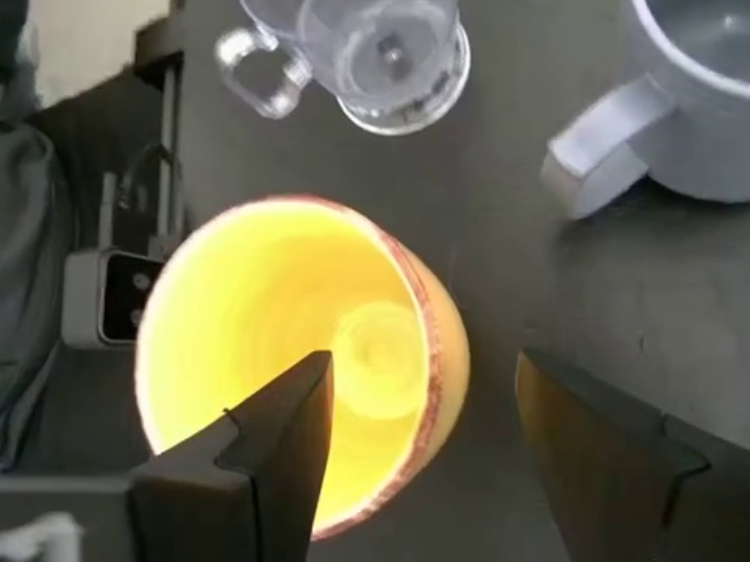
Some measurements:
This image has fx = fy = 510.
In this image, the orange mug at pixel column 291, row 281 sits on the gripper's left.
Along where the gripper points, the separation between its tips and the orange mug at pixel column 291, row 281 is 6.3 cm.
